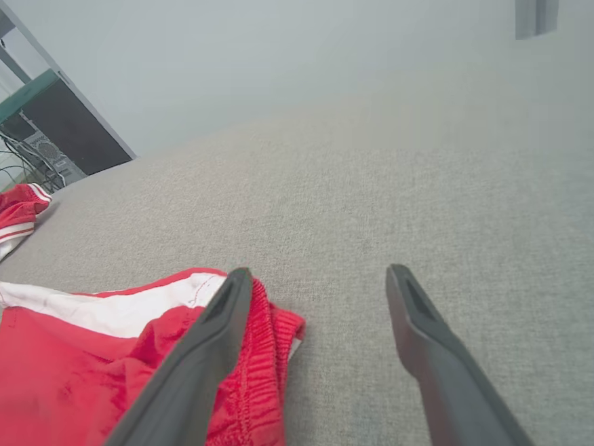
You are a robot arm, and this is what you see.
distance camera the spot at pixel (354, 11)
Measure in centimetres. Format: JSON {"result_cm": 61.7}
How far is the spot at pixel (439, 159) from where the picture was taken, in centimetres? Format: JSON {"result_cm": 23.5}
Please report the distance between the lens and the spot at pixel (508, 88). Measure in centimetres. Format: JSON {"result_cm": 26.8}
Given the spot at pixel (99, 90) and the spot at pixel (441, 250), return the one farther from the camera. Format: JSON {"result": "spot at pixel (99, 90)"}
Guess how far the spot at pixel (464, 253) is from the lens. Measure in centimetres. Format: JSON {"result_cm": 17.5}
Please report the distance between the lens and the spot at pixel (334, 91). Measure in centimetres. Format: JSON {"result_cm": 72.9}
